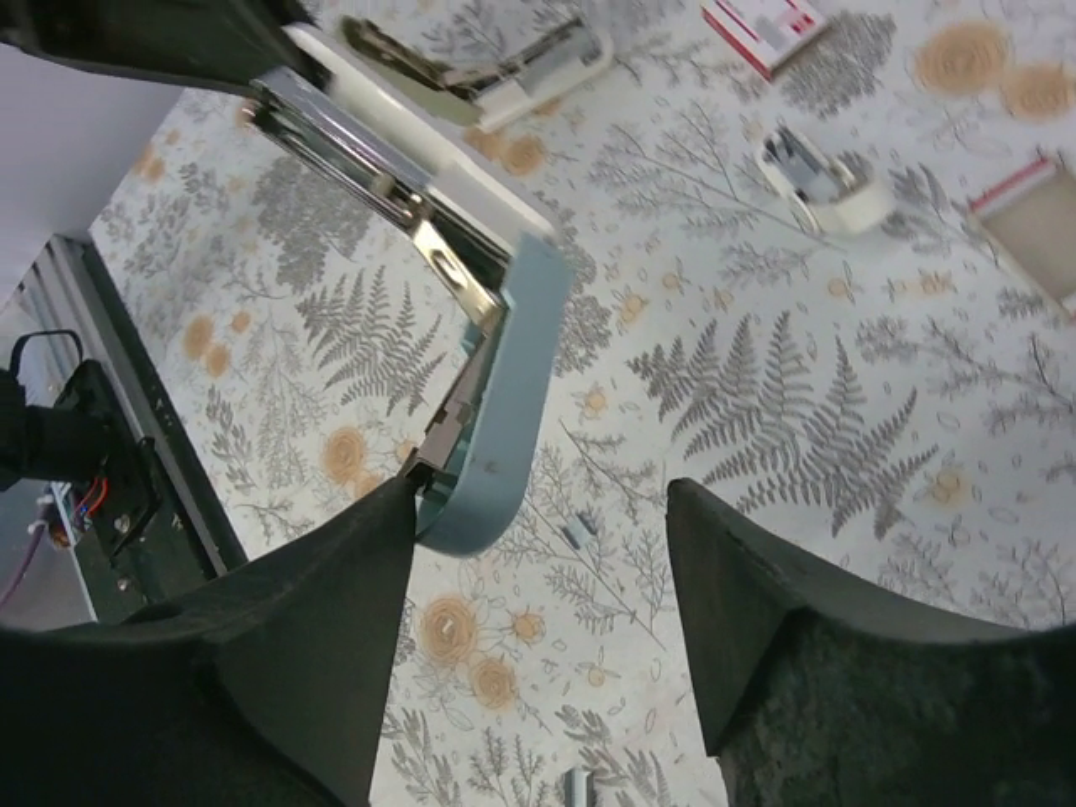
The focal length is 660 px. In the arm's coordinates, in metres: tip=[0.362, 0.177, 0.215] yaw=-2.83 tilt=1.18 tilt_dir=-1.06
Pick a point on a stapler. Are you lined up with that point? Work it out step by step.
Stapler: at (348, 116)
Spot straight below the gripper: (733, 543)
Offset right in the picture ≈ -0.052 m
Offset up in the picture ≈ 0.109 m
Picture right, in the arm's axes = (cos(yaw), sin(yaw)) = (cos(-2.83), sin(-2.83)) = (-0.952, -0.307)
Picture up, in the arm's axes = (-sin(yaw), cos(yaw)) = (0.307, -0.952)
Move = offset right × picture right + offset up × picture up = -0.052 × (-0.952, -0.307) + 0.109 × (0.307, -0.952) = (0.083, -0.088) m
Target = tip + move = (0.362, 0.177) + (0.083, -0.088) = (0.445, 0.089) m
Distance to move = √(0.083² + (-0.088)²) = 0.121 m
Lined up (within 0.02 m)? 0.121 ≥ 0.02, so no
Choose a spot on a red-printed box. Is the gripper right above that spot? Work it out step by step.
Red-printed box: at (767, 32)
Spot straight below the gripper: (733, 543)
Offset right in the picture ≈ 0.046 m
Offset up in the picture ≈ 0.276 m
Picture right, in the arm's axes = (cos(yaw), sin(yaw)) = (cos(-2.83), sin(-2.83)) = (-0.952, -0.307)
Picture up, in the arm's axes = (-sin(yaw), cos(yaw)) = (0.307, -0.952)
Move = offset right × picture right + offset up × picture up = 0.046 × (-0.952, -0.307) + 0.276 × (0.307, -0.952) = (0.041, -0.277) m
Target = tip + move = (0.362, 0.177) + (0.041, -0.277) = (0.403, -0.100) m
Distance to move = √(0.041² + (-0.277)²) = 0.280 m
Lined up (within 0.02 m)? 0.280 ≥ 0.02, so no
